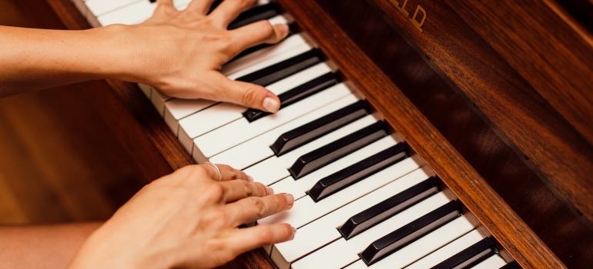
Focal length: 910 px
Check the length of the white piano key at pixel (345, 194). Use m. About 0.137 metres.
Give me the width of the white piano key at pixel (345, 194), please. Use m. I'd put it at 0.024 metres.
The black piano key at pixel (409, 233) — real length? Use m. Somewhere around 0.086 metres.
